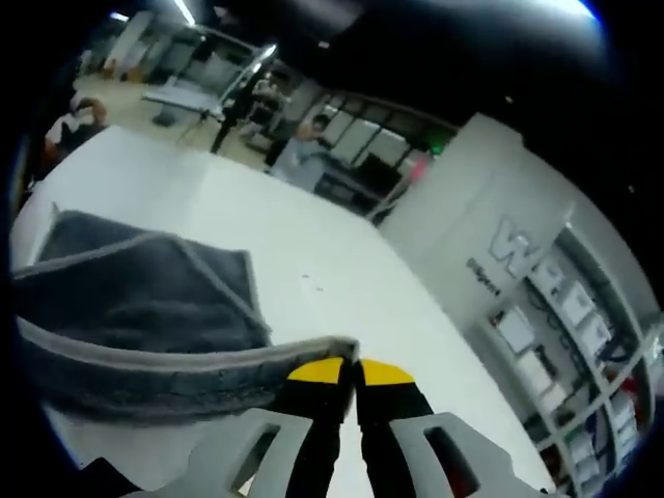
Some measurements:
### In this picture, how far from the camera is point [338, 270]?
roughly 50.9 cm

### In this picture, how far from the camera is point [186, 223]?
roughly 28.9 cm

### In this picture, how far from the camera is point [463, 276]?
roughly 219.3 cm

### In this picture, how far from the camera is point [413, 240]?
roughly 262.2 cm

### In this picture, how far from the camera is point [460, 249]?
roughly 225.2 cm

